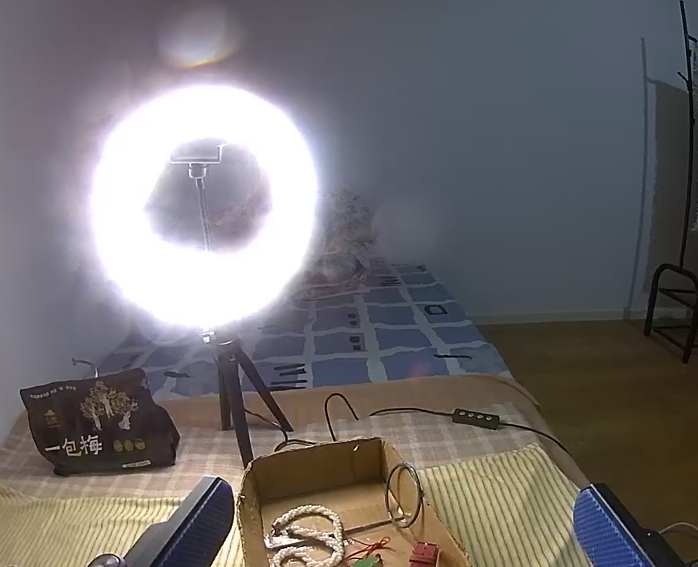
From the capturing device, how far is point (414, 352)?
2.867 feet

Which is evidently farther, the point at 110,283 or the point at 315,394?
the point at 110,283

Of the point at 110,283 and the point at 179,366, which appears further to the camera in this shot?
the point at 110,283

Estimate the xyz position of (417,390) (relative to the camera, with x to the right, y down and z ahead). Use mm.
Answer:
(117, 182, 681)

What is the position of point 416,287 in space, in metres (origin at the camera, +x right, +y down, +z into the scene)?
(0.228, 0.011, 1.384)

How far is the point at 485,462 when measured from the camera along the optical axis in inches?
18.36

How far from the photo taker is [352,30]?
153.7 cm

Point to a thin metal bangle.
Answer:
[404,495]

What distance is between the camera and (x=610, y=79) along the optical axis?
5.079 feet

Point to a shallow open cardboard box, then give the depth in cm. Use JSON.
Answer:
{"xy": [291, 484], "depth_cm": 43.9}

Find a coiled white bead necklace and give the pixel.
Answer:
(307, 541)

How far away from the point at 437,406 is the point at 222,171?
468mm

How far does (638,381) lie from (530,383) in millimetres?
452

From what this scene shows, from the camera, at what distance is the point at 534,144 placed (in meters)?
1.66

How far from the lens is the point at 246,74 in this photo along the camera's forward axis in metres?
1.58

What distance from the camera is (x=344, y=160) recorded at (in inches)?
66.54

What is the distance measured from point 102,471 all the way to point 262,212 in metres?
0.45

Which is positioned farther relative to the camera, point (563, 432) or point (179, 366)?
point (563, 432)

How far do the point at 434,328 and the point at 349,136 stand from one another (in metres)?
1.01

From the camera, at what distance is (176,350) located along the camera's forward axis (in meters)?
0.98
